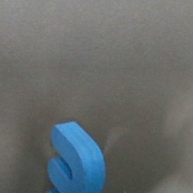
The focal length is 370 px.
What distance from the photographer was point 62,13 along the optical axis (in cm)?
12.9

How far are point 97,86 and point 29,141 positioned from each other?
33mm

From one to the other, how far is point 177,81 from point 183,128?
0.065 feet

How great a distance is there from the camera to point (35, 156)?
143 mm

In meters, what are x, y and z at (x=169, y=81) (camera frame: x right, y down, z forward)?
(0.028, -0.006, 0.143)

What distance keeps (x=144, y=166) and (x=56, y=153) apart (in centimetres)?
3.6

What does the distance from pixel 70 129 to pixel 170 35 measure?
1.99 inches

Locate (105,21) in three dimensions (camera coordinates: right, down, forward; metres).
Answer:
(0.003, -0.027, 0.132)

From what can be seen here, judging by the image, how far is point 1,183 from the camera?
5.68 inches

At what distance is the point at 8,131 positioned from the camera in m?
0.139

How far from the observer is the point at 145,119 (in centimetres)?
14.6

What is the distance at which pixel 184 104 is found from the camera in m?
0.146

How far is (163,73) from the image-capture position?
141mm

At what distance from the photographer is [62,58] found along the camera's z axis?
133 millimetres
